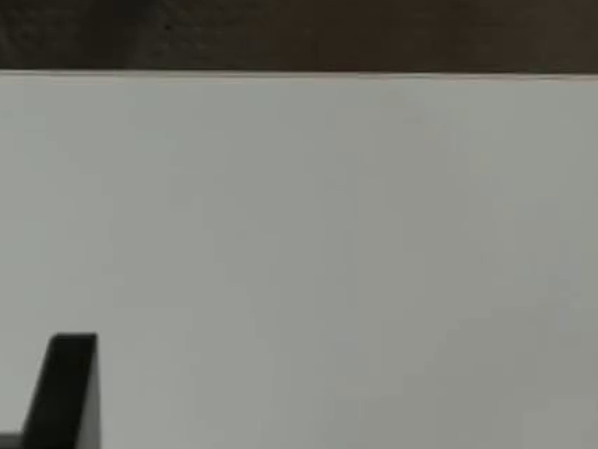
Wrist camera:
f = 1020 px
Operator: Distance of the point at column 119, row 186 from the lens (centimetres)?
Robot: It's roughly 44.1 cm from the lens.
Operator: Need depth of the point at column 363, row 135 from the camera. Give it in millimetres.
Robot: 463 mm.
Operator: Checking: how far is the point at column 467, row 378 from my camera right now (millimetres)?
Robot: Its depth is about 493 mm.
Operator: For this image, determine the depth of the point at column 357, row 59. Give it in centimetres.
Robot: Somewhere near 130.6 cm.
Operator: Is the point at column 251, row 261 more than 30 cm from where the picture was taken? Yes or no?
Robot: Yes.
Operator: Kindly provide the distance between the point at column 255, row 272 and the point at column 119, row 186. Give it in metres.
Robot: approx 0.073 m
